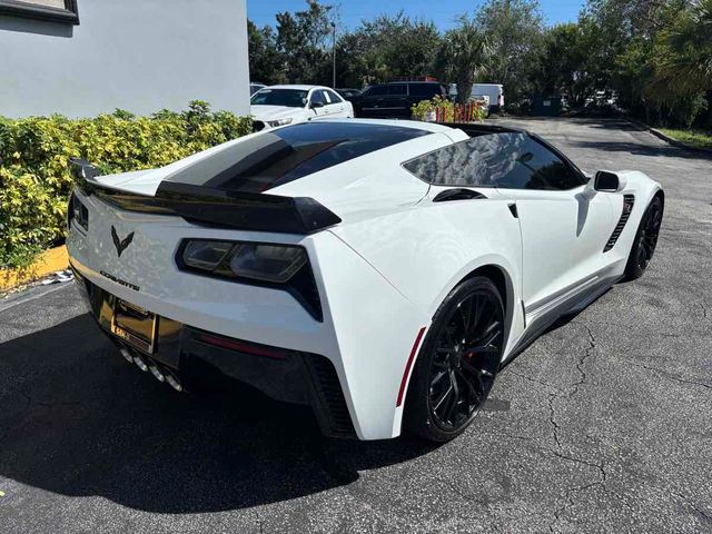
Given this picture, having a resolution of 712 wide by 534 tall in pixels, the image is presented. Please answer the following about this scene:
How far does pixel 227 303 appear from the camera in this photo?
2043mm

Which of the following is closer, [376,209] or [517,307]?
[376,209]

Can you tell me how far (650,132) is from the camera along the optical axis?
23.9 m

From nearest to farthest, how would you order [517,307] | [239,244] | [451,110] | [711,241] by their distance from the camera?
[239,244] → [517,307] → [711,241] → [451,110]

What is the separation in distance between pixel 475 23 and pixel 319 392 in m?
49.3

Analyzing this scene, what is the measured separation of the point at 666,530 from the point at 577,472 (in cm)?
40

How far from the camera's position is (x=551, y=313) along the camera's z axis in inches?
132

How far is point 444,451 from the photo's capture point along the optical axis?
2605mm

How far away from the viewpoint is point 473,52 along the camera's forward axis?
105ft

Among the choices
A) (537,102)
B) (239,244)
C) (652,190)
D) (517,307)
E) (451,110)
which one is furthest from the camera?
(537,102)

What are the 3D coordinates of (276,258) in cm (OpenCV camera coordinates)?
(-28, -3, 201)

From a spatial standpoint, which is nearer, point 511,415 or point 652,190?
point 511,415

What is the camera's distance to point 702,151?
16.5 m

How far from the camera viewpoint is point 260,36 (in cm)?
5834

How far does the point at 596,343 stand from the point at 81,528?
3123mm

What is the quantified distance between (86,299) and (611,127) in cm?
2879

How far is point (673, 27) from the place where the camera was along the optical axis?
17047mm

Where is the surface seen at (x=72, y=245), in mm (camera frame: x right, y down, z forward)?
(-1400, -107, 2812)

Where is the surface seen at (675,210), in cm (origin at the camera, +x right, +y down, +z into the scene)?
(451, -79, 802)

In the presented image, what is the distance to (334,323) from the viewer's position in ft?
6.38

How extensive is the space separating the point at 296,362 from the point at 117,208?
3.48 feet

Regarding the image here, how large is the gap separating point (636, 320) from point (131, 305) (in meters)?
3.47

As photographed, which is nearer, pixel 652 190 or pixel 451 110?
pixel 652 190
